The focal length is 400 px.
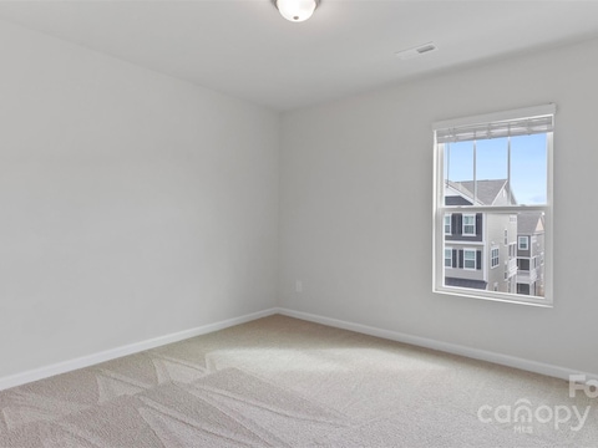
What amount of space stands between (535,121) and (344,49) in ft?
5.07

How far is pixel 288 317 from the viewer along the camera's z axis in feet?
15.1

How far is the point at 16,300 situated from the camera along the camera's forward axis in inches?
107

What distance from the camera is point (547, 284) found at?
301cm

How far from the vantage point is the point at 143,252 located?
347cm

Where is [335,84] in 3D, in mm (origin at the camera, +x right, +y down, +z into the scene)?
(348, -1325, 3787)

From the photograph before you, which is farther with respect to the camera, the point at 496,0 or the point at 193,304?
the point at 193,304

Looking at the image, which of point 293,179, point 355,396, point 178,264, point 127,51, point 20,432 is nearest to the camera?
point 20,432

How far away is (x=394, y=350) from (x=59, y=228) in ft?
9.37

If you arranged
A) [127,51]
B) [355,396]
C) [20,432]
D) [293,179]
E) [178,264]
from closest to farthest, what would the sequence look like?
[20,432]
[355,396]
[127,51]
[178,264]
[293,179]

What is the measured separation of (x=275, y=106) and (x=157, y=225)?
6.39 ft

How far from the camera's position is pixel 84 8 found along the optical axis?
2.51 m

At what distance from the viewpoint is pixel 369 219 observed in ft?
13.1

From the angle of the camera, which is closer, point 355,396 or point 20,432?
point 20,432

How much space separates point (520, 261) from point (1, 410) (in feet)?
12.2

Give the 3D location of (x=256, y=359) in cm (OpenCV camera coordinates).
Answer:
(-35, 110, 327)

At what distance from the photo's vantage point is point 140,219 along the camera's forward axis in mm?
3432

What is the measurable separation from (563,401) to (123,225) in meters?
3.40

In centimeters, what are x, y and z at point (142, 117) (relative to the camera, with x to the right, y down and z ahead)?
(-134, -91, 344)

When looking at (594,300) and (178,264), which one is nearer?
(594,300)

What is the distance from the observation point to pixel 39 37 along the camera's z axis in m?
2.81

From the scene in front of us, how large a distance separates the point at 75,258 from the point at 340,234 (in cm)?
246

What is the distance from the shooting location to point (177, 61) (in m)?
3.31
